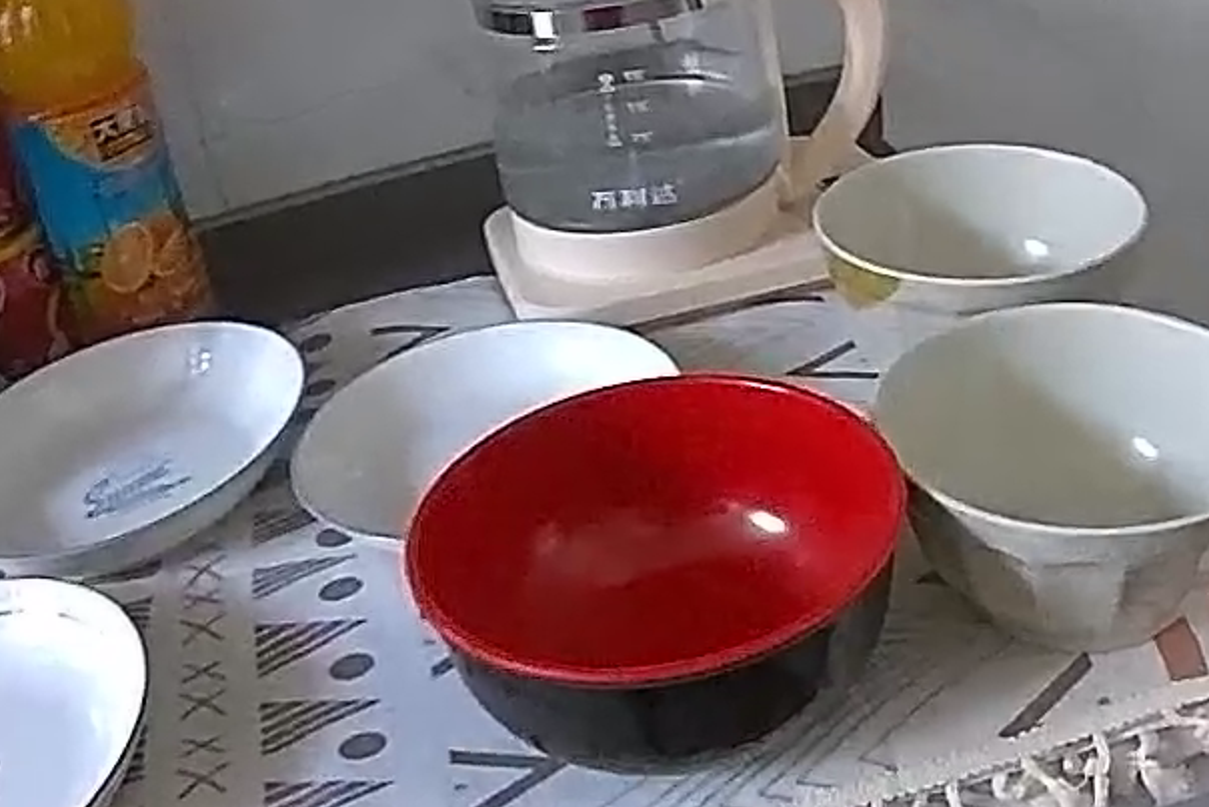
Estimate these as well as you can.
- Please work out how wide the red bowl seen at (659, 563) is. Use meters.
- 0.155 m
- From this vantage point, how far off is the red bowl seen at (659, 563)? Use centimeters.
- 54.3 cm
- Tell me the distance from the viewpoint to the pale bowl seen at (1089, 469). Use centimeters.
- 56.8 cm
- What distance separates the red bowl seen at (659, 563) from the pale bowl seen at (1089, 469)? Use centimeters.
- 17.5 cm
